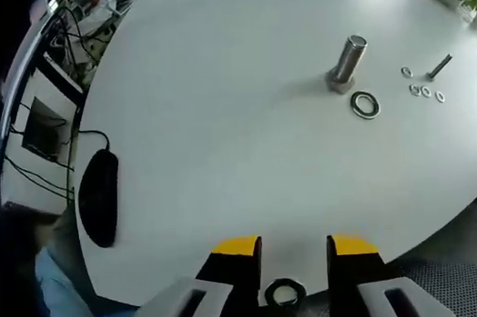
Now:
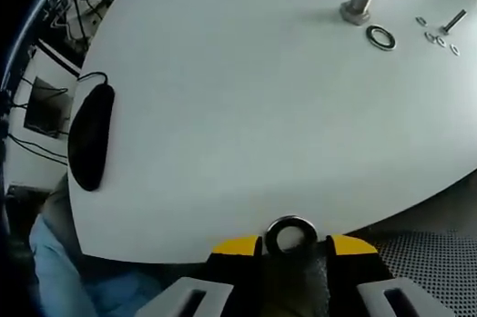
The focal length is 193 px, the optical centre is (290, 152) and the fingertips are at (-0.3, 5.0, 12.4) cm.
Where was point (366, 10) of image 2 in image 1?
[351, 78]
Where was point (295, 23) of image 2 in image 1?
[281, 98]
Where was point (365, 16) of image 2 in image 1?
[350, 84]
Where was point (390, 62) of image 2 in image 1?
[374, 128]
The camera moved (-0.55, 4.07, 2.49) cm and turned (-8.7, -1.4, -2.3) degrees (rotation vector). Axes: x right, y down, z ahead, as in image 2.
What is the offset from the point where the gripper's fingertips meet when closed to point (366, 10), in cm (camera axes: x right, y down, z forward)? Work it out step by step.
In image 1: (351, 78)
Lens distortion: too large to triangulate
Estimated depth ~ 14.3 cm
Right of the camera ~ 7.6 cm
Down from the camera ~ -14.3 cm
Offset = (right, down, depth) - fingertips = (7.6, -14.3, 14.3) - (-0.3, 5.0, 12.4) = (7.9, -19.3, 1.9) cm
Is that point where the fingertips would close? no
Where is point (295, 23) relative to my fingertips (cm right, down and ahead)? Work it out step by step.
In image 1: (281, 98)
Lens distortion: too large to triangulate
Estimated depth ~ 15.3 cm
Right of the camera ~ 0.5 cm
Down from the camera ~ -12.3 cm
Offset = (right, down, depth) - fingertips = (0.5, -12.3, 15.3) - (-0.3, 5.0, 12.4) = (0.8, -17.3, 2.9) cm
Is that point where the fingertips would close? no
